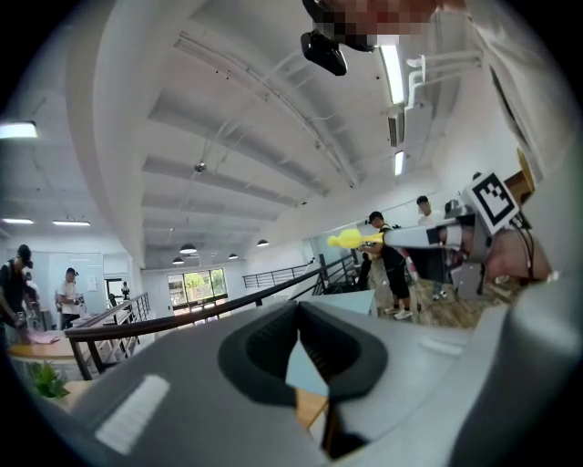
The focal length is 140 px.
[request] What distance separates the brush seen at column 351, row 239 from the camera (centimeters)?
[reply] 22 centimeters
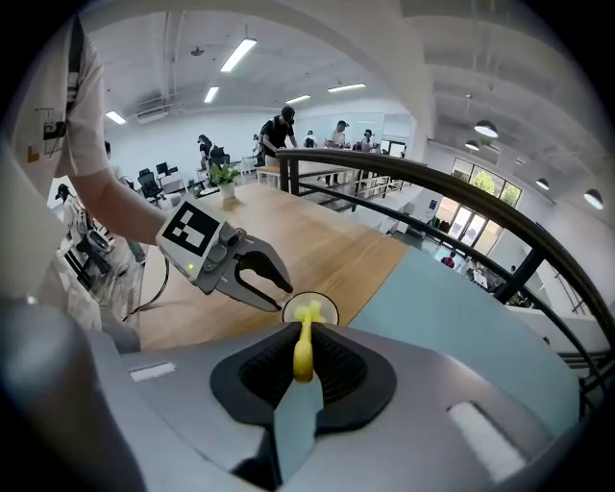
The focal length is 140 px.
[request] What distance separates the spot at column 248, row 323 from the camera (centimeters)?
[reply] 27 centimeters
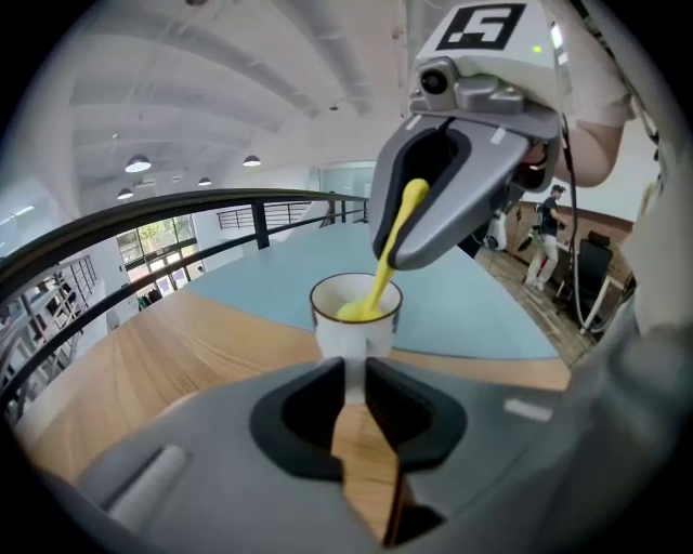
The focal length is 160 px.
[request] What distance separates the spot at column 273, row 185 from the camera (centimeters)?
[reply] 509 centimeters
